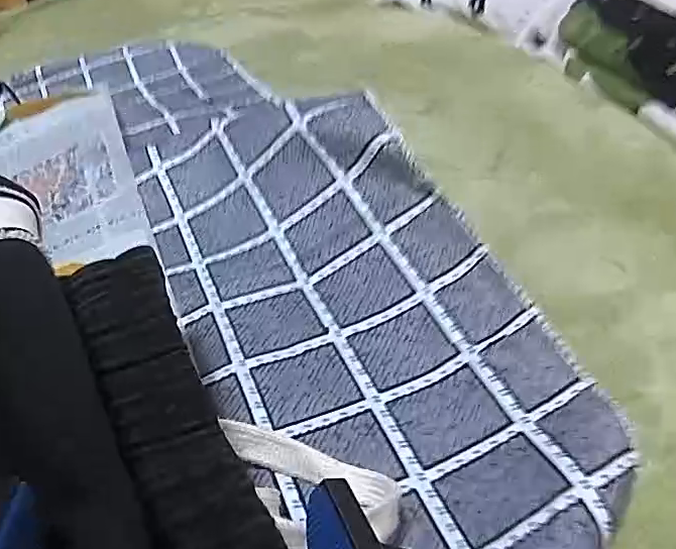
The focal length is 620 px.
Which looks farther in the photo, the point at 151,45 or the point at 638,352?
the point at 151,45

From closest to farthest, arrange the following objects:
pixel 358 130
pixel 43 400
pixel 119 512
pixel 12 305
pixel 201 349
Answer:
pixel 119 512
pixel 43 400
pixel 12 305
pixel 201 349
pixel 358 130

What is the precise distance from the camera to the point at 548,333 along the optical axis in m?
0.237

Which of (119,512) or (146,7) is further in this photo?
(146,7)

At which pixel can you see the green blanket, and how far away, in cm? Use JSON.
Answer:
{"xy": [664, 303], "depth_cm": 28.9}

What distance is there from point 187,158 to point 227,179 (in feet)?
0.118

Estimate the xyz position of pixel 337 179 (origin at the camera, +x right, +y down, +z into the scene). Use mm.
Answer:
(1, -48, 312)

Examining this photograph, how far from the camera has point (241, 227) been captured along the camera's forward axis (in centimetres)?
31.9

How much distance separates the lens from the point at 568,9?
561 mm

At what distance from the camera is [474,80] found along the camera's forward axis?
0.529m

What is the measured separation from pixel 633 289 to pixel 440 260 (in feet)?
0.365

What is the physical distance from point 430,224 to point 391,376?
0.078 m

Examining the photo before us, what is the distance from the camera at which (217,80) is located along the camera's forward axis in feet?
1.649

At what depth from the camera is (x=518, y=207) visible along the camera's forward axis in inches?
14.12

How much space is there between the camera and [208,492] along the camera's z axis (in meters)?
0.143

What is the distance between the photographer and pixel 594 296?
0.292 m

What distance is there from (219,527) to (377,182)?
20.2 cm

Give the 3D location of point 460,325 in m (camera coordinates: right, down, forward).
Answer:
(0.051, 0.020, 0.252)
